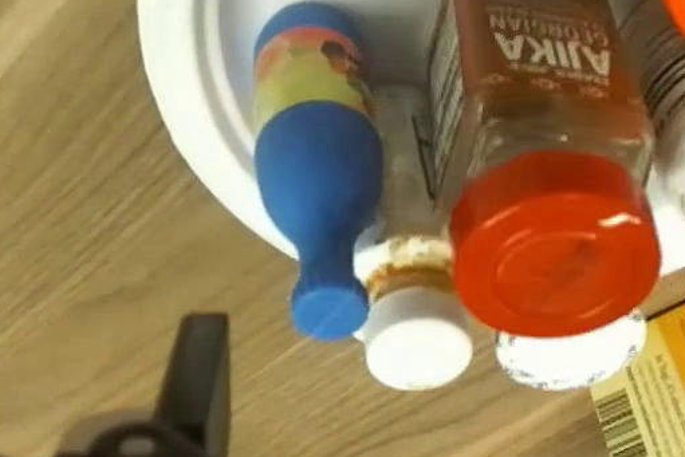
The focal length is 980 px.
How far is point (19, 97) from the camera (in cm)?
30.7
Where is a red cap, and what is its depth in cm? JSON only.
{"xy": [558, 259], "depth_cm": 20.5}
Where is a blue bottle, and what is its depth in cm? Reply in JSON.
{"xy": [321, 149], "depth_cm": 23.3}
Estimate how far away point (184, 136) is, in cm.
29.5
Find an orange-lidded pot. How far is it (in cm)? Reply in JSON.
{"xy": [540, 142], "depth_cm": 21.2}
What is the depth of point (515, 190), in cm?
20.5
